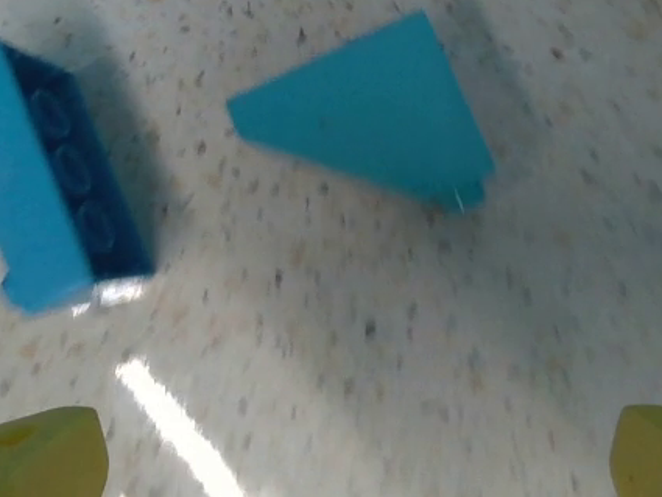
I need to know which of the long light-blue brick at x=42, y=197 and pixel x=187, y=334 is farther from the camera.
pixel x=187, y=334
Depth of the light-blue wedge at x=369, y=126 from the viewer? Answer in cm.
12.8 cm
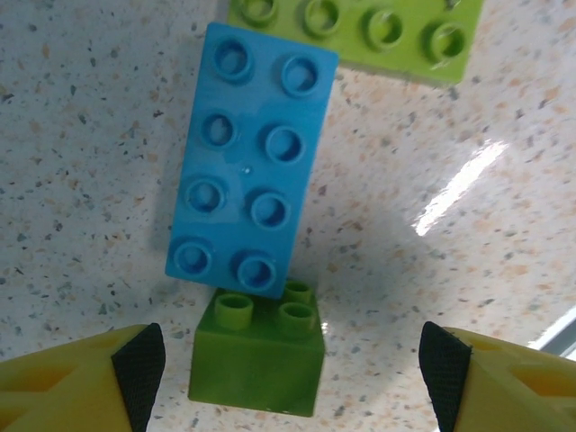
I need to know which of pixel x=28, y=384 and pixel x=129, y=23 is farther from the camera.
pixel x=129, y=23
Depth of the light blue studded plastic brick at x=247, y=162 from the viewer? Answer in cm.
8.5 cm
